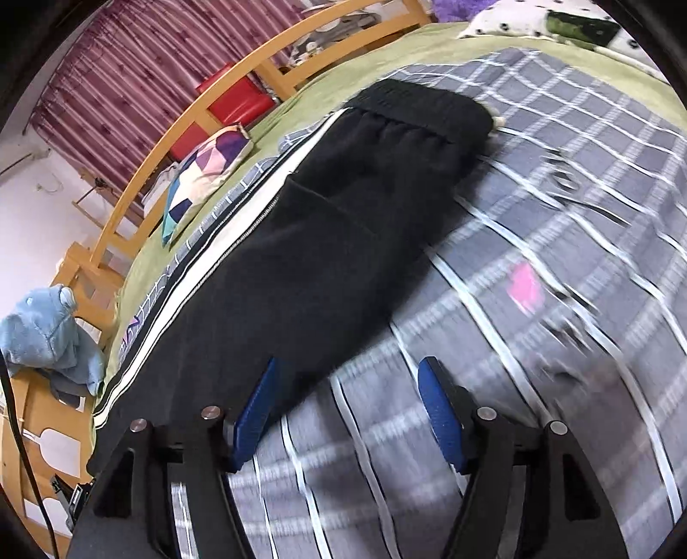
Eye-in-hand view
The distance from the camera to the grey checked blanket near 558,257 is 4.0 in.
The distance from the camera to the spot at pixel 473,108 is 5.2 in.
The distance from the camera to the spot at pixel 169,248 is 23.7 in.
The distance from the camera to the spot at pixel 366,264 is 5.5 in.
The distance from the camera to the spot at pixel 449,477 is 3.4 in.
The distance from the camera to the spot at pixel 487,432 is 2.5 in.
